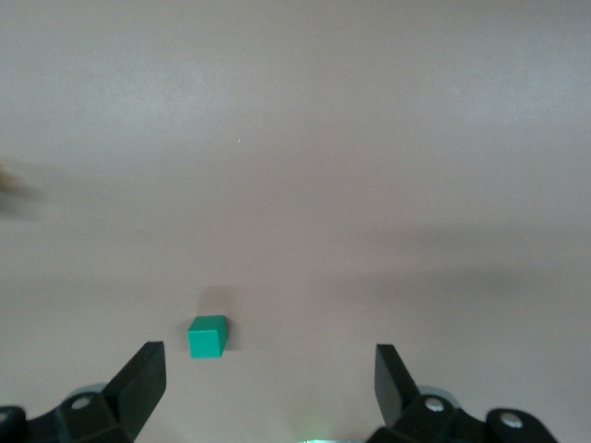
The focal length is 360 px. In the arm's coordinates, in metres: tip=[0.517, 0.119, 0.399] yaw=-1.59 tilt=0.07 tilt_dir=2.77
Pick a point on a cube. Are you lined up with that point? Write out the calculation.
Cube: pixel (208, 332)
Where the gripper would land: (294, 214)
Gap right in the picture ≈ -0.132 m
Gap up in the picture ≈ -0.172 m
Picture right, in the arm's axes = (cos(yaw), sin(yaw)) = (cos(-1.59), sin(-1.59)) = (-0.019, -1.000)
Picture up, in the arm's axes = (-sin(yaw), cos(yaw)) = (1.000, -0.019)
Move = gap right · picture right + gap up · picture up = -0.132 · (-0.019, -1.000) + (-0.172) · (1.000, -0.019) = (-0.169, 0.135) m
Goal = tip + move = (0.517, 0.119) + (-0.169, 0.135) = (0.348, 0.254) m
Length of the move = √((-0.169)² + 0.135²) = 0.216 m
Lined up (within 0.02 m)? 0.216 ≥ 0.02, so no
